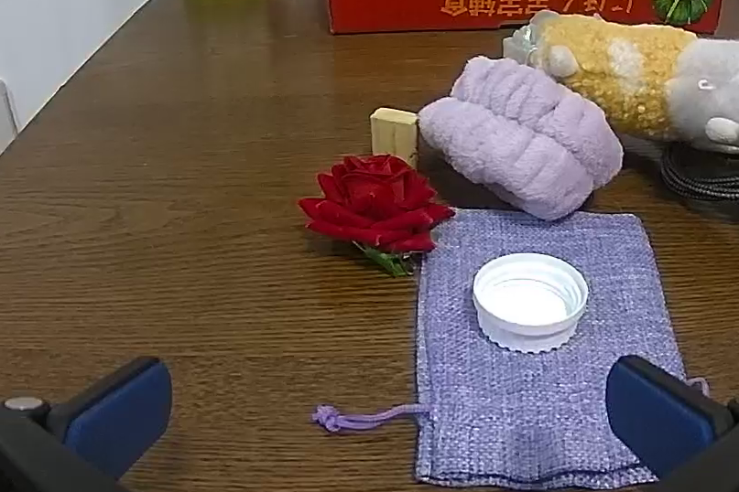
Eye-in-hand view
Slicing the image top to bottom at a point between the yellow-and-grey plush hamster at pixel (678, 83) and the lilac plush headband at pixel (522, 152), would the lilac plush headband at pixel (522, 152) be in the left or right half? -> left
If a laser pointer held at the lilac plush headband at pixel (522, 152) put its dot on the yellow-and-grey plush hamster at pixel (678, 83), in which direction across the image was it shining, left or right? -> right
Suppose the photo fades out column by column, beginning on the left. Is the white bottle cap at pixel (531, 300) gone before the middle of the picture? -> no
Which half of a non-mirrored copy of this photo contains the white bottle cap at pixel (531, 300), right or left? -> right
